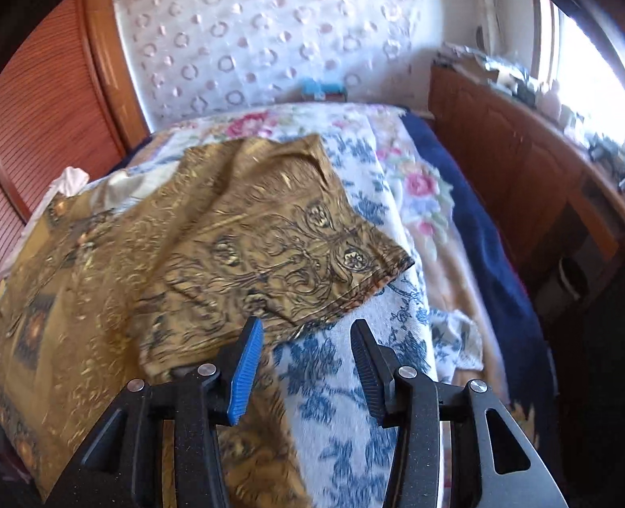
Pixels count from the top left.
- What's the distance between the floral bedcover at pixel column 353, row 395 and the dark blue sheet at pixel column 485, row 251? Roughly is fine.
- 54 cm.
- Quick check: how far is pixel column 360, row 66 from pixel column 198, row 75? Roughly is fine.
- 127 cm.
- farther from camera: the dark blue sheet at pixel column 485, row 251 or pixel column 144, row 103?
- Pixel column 144, row 103.
